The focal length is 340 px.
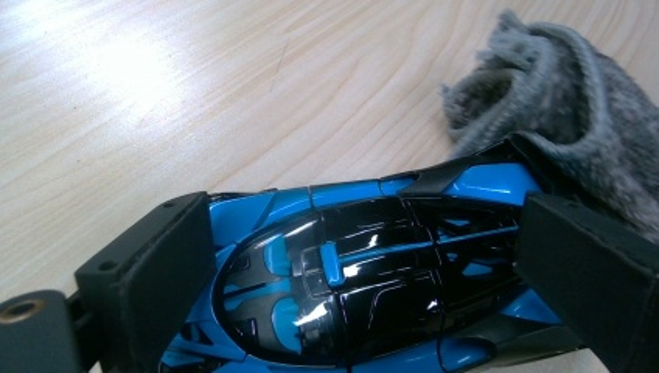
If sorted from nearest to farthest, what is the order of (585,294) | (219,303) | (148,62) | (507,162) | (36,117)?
(585,294) < (219,303) < (507,162) < (36,117) < (148,62)

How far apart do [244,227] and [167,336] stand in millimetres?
42

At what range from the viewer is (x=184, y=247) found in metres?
0.072

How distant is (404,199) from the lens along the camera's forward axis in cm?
10.3

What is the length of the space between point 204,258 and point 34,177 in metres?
0.102

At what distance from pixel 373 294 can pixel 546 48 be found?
0.362 feet

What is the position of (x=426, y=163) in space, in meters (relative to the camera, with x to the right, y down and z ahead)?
(0.045, -0.010, 0.152)

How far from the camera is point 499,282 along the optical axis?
0.306 ft

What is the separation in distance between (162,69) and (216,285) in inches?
5.10

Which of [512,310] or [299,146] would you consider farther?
[299,146]

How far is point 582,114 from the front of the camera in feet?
0.384

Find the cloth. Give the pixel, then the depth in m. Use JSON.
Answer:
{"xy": [544, 86], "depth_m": 0.119}

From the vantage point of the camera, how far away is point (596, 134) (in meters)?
0.108

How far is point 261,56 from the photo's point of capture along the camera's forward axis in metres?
0.184

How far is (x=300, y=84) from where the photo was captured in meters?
0.174

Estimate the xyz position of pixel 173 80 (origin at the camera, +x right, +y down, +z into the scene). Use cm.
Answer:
(-7.8, -5.3, 16.8)

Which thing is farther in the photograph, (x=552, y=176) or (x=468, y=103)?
(x=468, y=103)

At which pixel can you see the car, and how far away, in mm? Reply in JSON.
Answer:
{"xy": [366, 272], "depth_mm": 86}

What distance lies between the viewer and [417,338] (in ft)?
0.280
